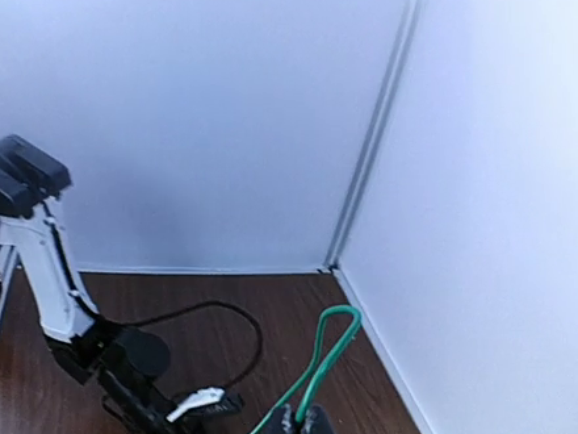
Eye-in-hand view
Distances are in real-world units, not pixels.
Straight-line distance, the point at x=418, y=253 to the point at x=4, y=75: 798 millimeters.
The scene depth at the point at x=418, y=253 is 789 millimeters.
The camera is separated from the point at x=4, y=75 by 625 millimeters.
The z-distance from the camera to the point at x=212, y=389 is 530 millimeters.
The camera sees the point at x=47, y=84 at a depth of 661 millimeters.
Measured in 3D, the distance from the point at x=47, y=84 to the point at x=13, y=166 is 310 millimeters.
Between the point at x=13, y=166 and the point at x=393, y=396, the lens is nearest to the point at x=13, y=166.
